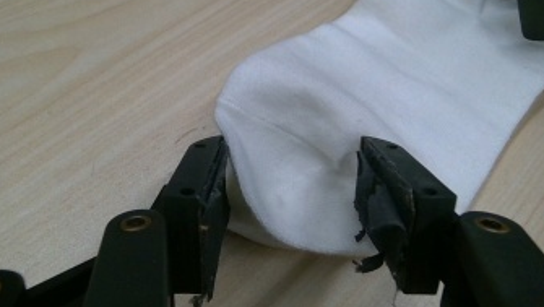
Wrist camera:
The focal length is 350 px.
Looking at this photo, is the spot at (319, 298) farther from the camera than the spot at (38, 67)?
no

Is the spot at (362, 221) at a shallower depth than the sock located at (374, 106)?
yes

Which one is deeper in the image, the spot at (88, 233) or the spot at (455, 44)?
the spot at (455, 44)

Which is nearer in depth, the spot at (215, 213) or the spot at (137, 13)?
the spot at (215, 213)

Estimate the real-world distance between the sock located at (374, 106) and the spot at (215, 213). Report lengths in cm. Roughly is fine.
7 centimetres

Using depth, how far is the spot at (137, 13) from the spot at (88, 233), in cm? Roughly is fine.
10 centimetres

